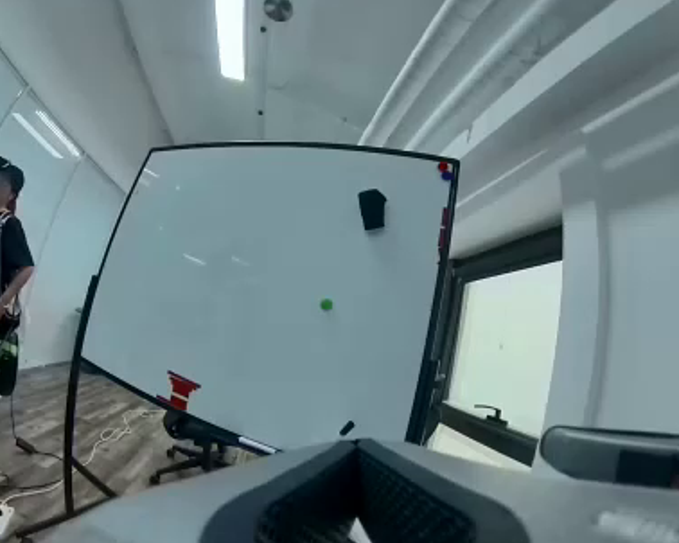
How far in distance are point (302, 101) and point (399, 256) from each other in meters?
2.500

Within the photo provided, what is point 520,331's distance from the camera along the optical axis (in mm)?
990

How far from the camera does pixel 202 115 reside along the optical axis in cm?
298.9

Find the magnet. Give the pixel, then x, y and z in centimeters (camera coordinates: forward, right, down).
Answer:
(326, 306), at (67.1, -3.4, 8.8)

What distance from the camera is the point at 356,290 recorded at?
67.1 cm

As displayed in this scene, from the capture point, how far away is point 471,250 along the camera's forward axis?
133.3 cm

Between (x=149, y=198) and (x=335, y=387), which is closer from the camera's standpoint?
(x=335, y=387)

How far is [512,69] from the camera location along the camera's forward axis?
0.635m

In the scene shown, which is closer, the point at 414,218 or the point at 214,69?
the point at 414,218

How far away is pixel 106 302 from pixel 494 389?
160.9 centimetres

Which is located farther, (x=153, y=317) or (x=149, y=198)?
(x=149, y=198)

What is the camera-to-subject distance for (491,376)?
3.526 feet

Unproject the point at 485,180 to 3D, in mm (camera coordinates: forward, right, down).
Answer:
(1114, 653, -419)

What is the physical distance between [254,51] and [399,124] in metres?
1.981

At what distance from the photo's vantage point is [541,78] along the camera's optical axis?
62.0 cm

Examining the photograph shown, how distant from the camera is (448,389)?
1.309 m

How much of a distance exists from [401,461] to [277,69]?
292.4 centimetres

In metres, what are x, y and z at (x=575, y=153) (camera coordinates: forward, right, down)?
(0.611, 0.677, -0.358)
